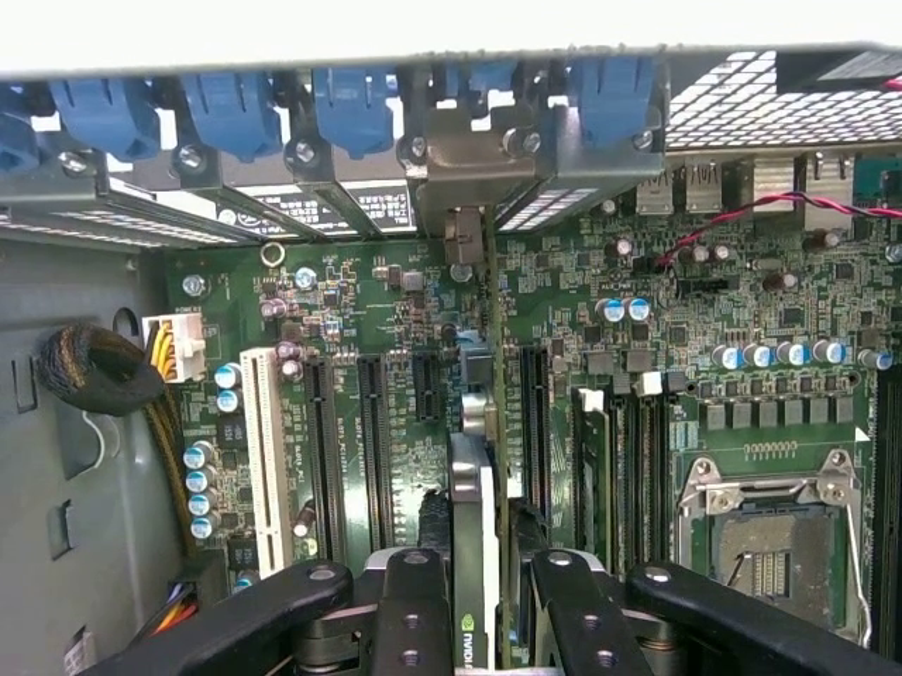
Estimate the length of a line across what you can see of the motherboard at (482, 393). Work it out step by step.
True span ~ 26.6 cm
Edge pixels: (208, 369), (876, 428)
Span in the image = sqrt((876 - 208)**2 + (428 - 369)**2) = 671 px
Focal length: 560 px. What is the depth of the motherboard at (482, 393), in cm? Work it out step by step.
Distance from the camera = focal length * true span / span in the image = 560 * 26.6 / 671 = 22.2 cm
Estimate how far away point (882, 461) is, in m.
0.22
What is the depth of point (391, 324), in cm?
21.1
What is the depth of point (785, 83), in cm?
8.4
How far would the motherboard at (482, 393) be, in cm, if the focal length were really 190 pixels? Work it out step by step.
Distance from the camera = focal length * true span / span in the image = 190 * 26.6 / 671 = 7.5 cm
